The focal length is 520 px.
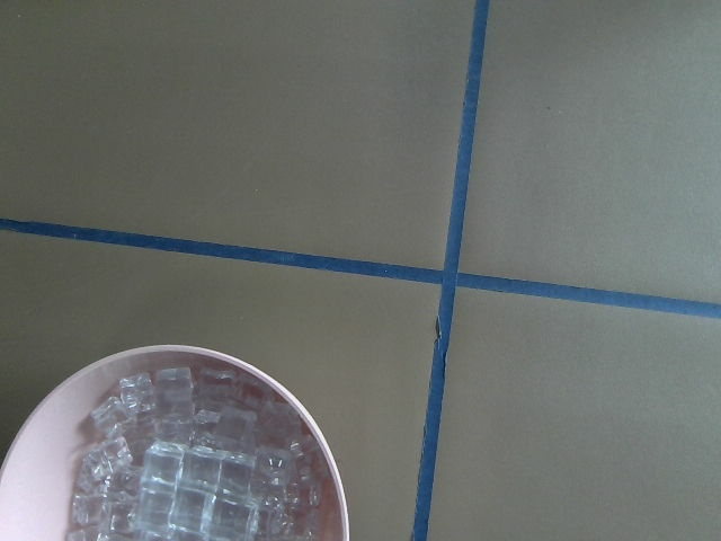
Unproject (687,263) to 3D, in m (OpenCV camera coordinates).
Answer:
(0.232, -0.004, 0.370)

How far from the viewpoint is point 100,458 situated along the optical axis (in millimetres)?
335

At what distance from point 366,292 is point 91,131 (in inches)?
10.01

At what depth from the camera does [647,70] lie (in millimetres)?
386

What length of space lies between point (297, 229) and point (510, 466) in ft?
0.752

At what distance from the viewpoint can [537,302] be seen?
37.5cm

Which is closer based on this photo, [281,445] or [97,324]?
[281,445]

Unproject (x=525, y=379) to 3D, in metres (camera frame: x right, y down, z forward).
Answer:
(0.116, 0.079, 0.371)

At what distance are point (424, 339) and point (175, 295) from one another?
0.190 metres

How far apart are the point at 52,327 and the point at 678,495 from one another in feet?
1.546

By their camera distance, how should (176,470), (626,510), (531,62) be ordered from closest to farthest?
1. (176,470)
2. (626,510)
3. (531,62)

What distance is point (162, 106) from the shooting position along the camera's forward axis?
1.350 ft

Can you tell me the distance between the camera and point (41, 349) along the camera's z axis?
0.399m

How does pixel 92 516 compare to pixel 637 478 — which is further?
pixel 637 478

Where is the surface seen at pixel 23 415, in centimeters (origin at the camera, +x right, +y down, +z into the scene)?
(-25.8, 11.1, 39.5)

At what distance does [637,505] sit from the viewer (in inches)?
14.07

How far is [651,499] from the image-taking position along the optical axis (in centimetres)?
35.7

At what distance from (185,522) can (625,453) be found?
0.296 m

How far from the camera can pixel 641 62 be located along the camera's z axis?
15.23 inches

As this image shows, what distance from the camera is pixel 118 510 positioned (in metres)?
0.332

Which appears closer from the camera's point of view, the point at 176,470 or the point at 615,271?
the point at 176,470

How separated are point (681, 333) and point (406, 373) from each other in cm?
19.6

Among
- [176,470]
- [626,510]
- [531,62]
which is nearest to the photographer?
[176,470]
